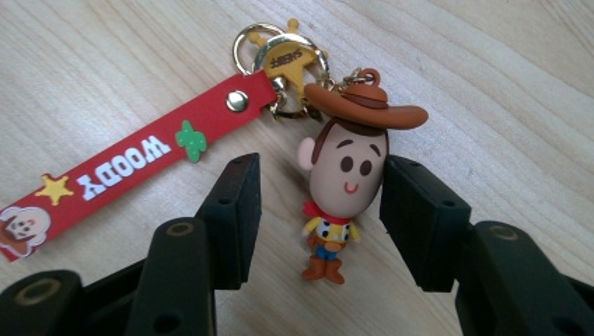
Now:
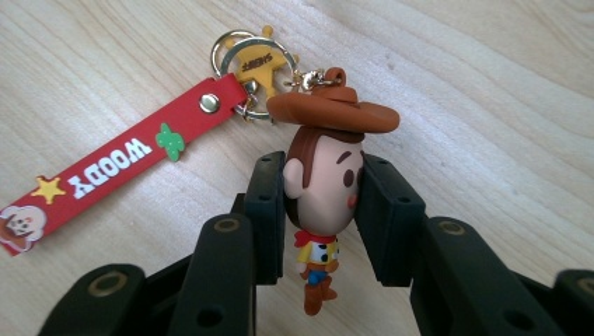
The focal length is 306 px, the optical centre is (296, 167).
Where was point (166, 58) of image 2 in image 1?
[186, 49]
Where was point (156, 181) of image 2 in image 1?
[172, 182]
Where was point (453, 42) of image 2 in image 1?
[484, 47]
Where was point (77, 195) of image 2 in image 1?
[87, 196]
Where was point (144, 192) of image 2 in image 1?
[160, 194]
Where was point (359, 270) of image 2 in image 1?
[385, 279]
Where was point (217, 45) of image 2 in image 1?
[240, 37]
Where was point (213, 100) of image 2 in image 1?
[241, 98]
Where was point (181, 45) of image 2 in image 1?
[203, 36]
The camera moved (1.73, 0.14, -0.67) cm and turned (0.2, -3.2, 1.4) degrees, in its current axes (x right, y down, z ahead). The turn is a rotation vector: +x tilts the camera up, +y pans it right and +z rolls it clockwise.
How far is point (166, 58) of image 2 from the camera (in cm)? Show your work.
Match in image 1: (186, 49)
Lens distortion: small
Without the rotation = (186, 49) rotated by (-0.2, 3.2, -1.4) degrees = (202, 55)
Disparity in x = 202 - 166 = 36 px
Pixels from centre = 202 - 296 = -94 px
Depth = (focal length * move right - pixels from centre * move ahead) / disparity = (306 * 1.73 - (-94) * (-0.67)) / 36 = (529.38 - 62.98) / 36 = 466.4 / 36 = 13.0 cm
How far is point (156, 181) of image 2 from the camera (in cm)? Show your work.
Match in image 1: (172, 182)
Lens distortion: small
Without the rotation = (172, 182) rotated by (-0.2, 3.2, -1.4) degrees = (192, 186)
Disparity in x = 192 - 156 = 36 px
Pixels from centre = 192 - 296 = -104 px
Depth = (focal length * move right - pixels from centre * move ahead) / disparity = (306 * 1.73 - (-104) * (-0.67)) / 36 = (529.38 - 69.68) / 36 = 459.7 / 36 = 12.8 cm
